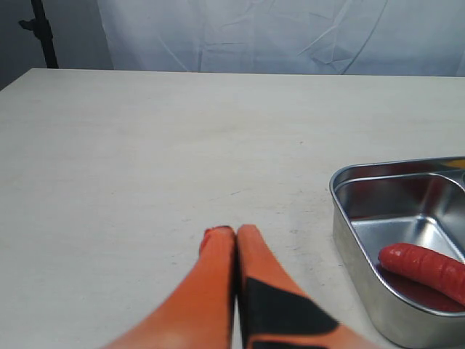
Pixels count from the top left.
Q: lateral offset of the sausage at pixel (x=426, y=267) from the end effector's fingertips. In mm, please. 152 millimetres right
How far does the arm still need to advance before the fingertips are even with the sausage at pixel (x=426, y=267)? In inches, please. 5.3 inches
